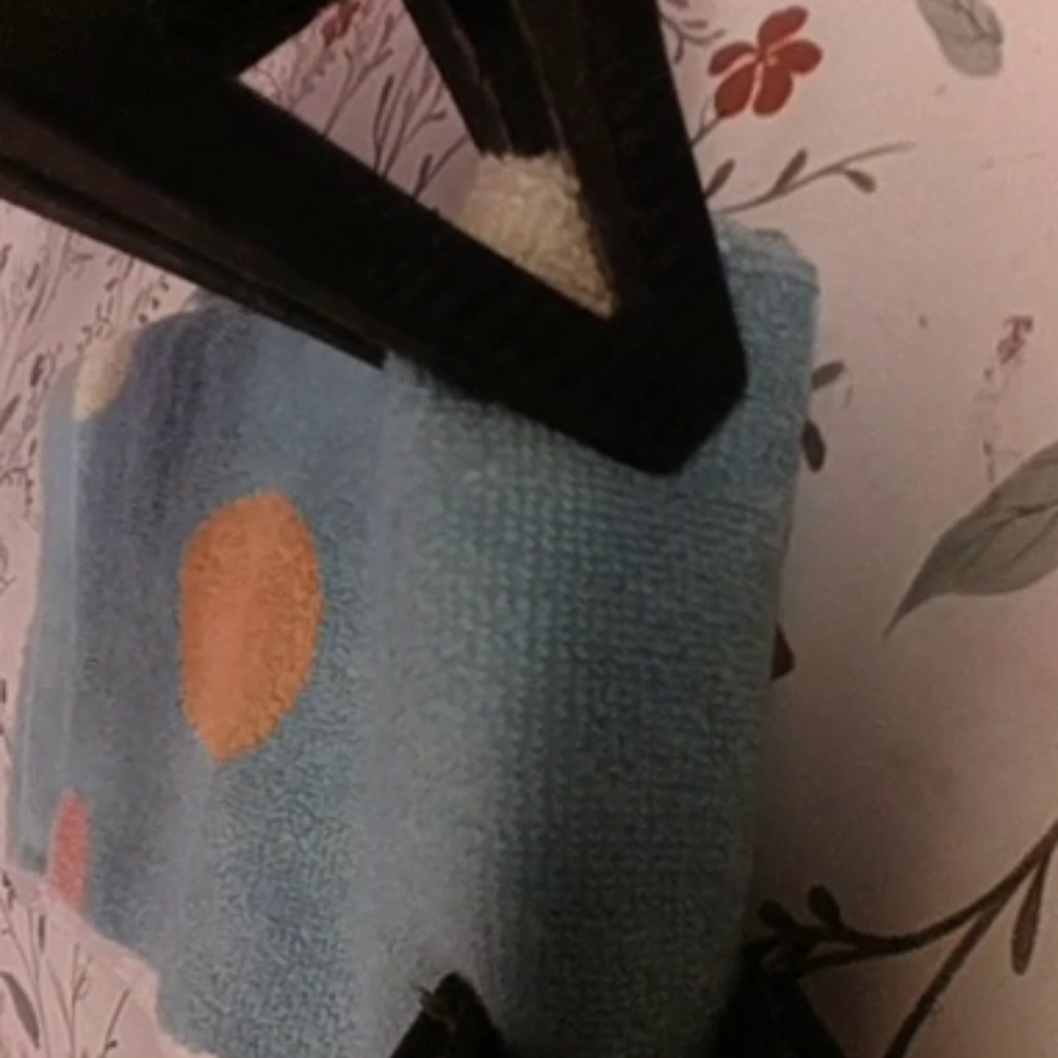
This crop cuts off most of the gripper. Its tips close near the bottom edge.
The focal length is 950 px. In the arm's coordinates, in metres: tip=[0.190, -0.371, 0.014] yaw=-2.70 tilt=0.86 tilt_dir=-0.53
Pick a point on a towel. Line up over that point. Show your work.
Towel: at (394, 691)
Where the gripper would land: (621, 1015)
Error right in the picture ≈ -0.012 m
Error up in the picture ≈ 0.036 m
Picture right, in the arm's axes = (cos(yaw), sin(yaw)) = (cos(-2.70), sin(-2.70)) = (-0.904, -0.427)
Picture up, in the arm's axes = (-sin(yaw), cos(yaw)) = (0.427, -0.904)
Move = error right * picture right + error up * picture up = -0.012 * (-0.904, -0.427) + 0.036 * (0.427, -0.904) = (0.026, -0.027) m
New position = tip + move = (0.190, -0.371) + (0.026, -0.027) = (0.216, -0.398) m
Distance to move = sqrt(0.026^2 + (-0.027)^2) = 0.037 m
Lined up already (within 0.02 m)? 0.037 >= 0.02, so no
